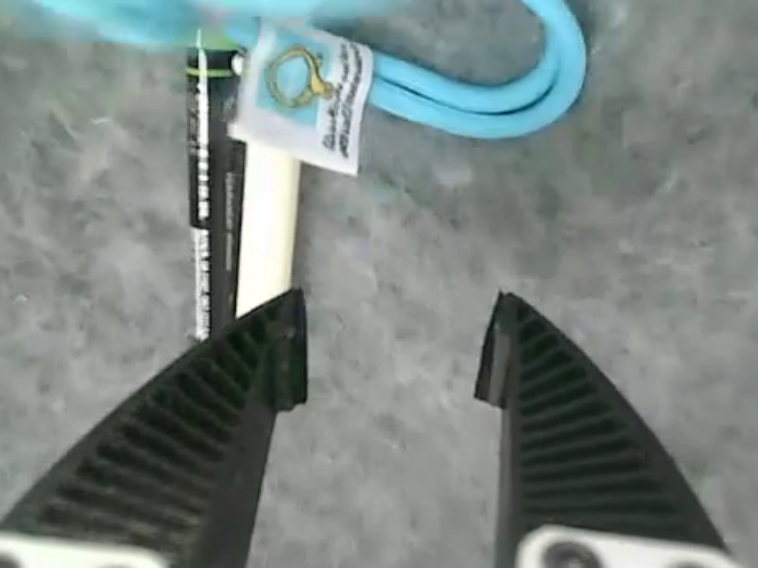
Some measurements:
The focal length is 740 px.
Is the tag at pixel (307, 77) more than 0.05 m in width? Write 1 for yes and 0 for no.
0
